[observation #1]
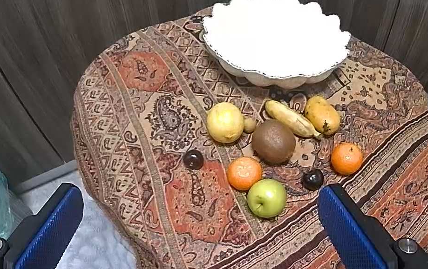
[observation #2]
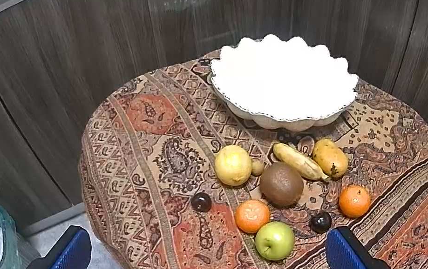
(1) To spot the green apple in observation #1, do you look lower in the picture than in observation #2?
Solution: No.
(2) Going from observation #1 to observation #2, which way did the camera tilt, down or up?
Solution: Up.
